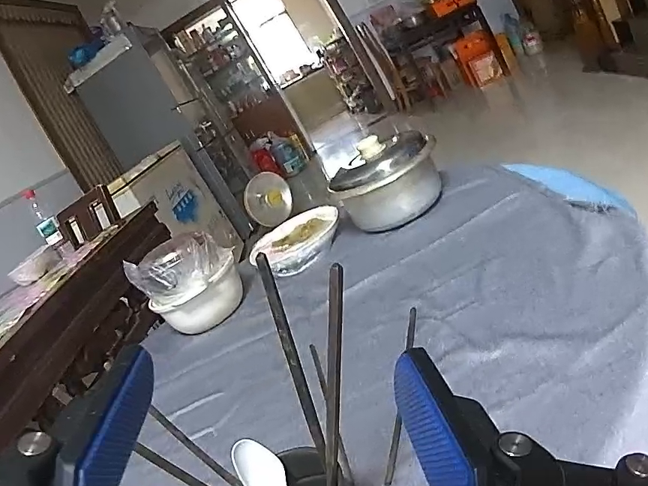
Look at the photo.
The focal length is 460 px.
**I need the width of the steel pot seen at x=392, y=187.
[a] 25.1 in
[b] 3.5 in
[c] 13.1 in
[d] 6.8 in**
[d]

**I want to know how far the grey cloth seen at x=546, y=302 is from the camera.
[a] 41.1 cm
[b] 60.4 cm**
[a]

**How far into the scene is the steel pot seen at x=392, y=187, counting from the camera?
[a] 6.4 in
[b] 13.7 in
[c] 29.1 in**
[c]

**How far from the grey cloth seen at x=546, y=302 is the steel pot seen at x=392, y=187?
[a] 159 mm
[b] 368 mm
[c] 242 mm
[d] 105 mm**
[b]

